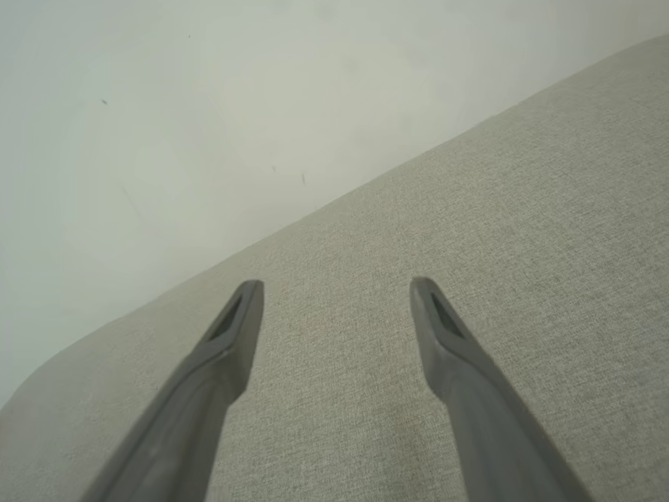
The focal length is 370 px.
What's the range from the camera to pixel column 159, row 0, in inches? 20.6 in
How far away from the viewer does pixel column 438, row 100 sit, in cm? 56.8 cm
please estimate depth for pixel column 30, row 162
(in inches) 25.2 in
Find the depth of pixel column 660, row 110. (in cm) 26.1 cm
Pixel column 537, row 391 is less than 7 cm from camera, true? no
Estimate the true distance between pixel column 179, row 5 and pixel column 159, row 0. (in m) 0.026 m
